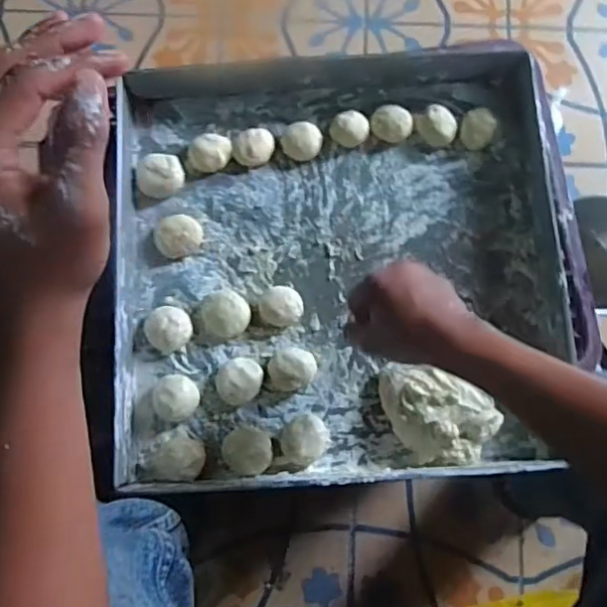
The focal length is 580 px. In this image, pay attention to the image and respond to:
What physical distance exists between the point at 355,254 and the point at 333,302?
0.060m

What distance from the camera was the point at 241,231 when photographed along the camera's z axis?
0.656 m

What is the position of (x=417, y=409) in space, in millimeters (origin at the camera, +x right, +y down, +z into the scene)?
(114, 106, 584)

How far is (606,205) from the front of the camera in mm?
861

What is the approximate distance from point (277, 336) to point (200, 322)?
86 millimetres

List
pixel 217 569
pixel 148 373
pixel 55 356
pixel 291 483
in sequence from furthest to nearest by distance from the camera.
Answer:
pixel 217 569 → pixel 148 373 → pixel 291 483 → pixel 55 356

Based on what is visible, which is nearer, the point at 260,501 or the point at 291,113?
the point at 291,113

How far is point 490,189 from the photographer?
2.158 ft

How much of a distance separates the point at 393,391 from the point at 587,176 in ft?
1.965

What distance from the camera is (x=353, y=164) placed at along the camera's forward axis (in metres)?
0.671

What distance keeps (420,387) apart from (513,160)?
0.934ft

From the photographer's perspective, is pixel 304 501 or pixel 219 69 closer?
pixel 219 69

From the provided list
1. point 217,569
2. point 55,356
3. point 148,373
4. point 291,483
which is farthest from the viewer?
point 217,569

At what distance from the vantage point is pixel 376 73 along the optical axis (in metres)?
0.675

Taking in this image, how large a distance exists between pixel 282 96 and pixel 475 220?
269mm

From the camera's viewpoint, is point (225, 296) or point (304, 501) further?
point (304, 501)

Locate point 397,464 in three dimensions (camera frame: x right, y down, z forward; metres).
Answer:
(0.098, 0.167, 0.607)

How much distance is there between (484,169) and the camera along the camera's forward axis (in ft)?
2.177

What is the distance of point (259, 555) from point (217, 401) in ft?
1.166

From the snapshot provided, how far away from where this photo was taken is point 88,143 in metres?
0.258

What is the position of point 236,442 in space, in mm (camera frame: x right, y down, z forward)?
(-68, 141, 595)

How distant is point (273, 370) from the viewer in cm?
61.3

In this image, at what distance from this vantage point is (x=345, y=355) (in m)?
0.631
